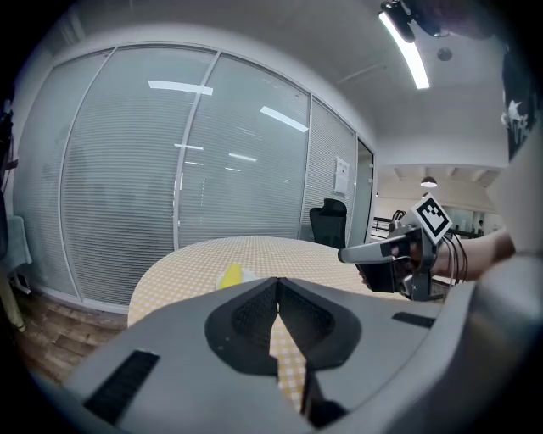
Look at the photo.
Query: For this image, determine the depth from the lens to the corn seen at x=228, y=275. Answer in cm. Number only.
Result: 33
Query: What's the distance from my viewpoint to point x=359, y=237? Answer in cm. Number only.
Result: 229
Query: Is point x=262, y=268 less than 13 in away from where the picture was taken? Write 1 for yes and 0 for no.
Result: 0
